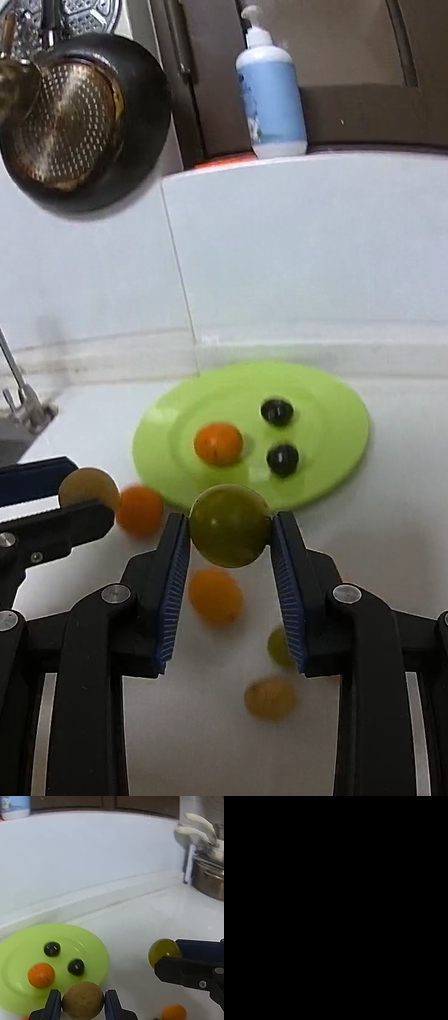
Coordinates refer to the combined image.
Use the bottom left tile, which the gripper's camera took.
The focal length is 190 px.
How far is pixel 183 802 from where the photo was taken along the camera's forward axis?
65.9 centimetres

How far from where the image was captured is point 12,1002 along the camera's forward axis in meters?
0.212

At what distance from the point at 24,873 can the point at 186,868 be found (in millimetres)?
605

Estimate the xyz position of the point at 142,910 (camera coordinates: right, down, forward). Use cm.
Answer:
(8.1, 0.4, 50.4)

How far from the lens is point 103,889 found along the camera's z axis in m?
0.486

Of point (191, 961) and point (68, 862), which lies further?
point (68, 862)

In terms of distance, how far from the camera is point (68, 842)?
381mm

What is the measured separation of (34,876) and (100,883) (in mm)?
176

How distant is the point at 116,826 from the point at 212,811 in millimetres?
504

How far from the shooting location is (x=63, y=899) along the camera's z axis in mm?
422

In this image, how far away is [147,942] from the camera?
38.0 cm

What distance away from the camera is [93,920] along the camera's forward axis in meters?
0.443

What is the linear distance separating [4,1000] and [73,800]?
0.452 meters

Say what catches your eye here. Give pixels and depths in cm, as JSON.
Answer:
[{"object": "green plate", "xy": [20, 959], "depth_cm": 30.0}, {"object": "tan-brown round fruit", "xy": [82, 1001], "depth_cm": 10.0}]

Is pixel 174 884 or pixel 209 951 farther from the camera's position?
pixel 174 884

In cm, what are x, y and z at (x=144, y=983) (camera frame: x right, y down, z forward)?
(5.5, 11.8, 28.4)

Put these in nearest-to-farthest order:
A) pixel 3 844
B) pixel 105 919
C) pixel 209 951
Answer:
pixel 209 951 < pixel 3 844 < pixel 105 919

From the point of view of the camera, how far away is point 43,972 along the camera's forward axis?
244 mm
